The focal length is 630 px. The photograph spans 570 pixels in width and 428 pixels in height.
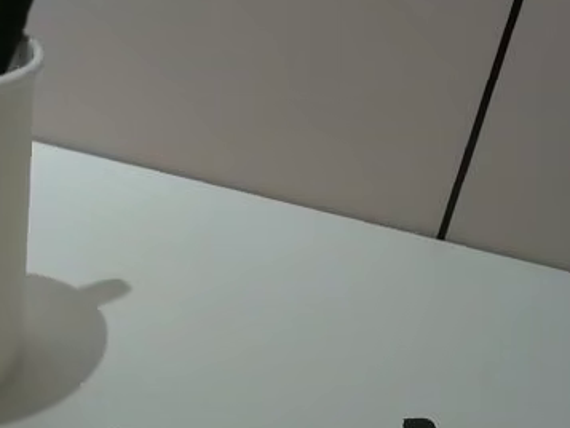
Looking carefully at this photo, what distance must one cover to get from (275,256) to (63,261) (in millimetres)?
108

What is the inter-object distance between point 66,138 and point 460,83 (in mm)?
245

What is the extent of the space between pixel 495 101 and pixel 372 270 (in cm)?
11.0

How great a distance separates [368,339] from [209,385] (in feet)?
0.259

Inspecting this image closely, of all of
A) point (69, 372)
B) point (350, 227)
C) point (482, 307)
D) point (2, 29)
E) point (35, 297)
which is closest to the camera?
point (2, 29)

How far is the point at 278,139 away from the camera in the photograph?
0.377 meters

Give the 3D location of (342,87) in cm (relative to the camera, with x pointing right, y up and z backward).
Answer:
(3.1, 6.9, -35.3)

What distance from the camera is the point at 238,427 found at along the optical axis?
234 millimetres

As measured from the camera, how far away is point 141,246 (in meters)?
0.323

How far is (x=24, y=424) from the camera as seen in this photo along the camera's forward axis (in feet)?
0.722

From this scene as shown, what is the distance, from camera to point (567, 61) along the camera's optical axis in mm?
322

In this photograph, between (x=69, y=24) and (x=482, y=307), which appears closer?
(x=482, y=307)

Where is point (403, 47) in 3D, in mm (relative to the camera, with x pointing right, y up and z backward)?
(61, 86, -337)

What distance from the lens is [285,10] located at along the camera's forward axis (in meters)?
0.342

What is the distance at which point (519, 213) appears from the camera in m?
0.363

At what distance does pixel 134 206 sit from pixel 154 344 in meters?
0.110

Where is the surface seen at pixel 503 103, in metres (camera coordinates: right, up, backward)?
(0.114, 0.058, -0.339)

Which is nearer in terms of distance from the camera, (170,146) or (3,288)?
(3,288)

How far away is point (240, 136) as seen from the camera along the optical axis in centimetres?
38.1

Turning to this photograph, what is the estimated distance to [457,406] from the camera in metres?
0.261

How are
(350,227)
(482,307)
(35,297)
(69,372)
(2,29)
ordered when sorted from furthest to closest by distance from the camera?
(350,227) > (482,307) > (35,297) > (69,372) > (2,29)

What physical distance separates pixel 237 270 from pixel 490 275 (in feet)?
0.449

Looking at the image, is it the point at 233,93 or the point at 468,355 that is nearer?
the point at 468,355
